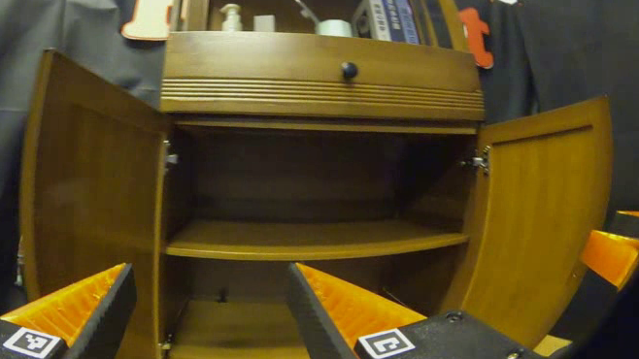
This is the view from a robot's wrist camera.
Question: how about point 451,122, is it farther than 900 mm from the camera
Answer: no

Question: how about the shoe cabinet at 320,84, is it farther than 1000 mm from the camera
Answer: no

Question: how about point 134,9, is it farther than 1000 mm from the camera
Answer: no

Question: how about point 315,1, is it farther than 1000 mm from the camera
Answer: no

